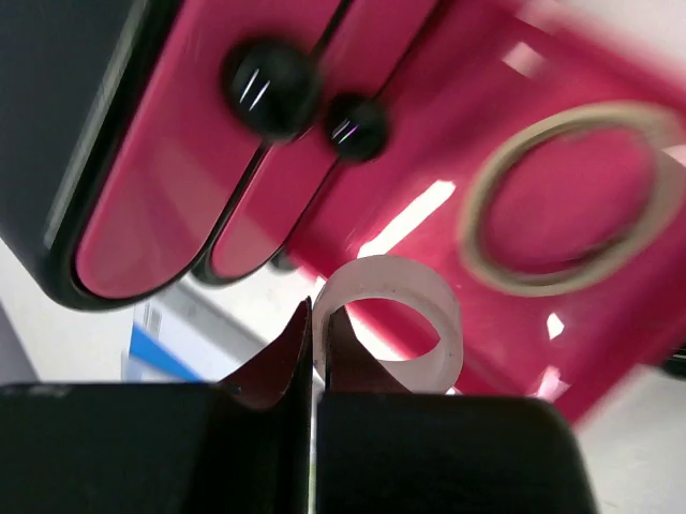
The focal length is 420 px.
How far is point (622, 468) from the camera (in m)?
0.21
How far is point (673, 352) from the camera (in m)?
0.19
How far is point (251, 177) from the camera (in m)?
0.15
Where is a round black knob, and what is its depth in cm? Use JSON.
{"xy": [270, 79], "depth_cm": 10.2}
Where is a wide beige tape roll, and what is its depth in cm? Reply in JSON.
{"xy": [654, 122], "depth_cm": 19.2}
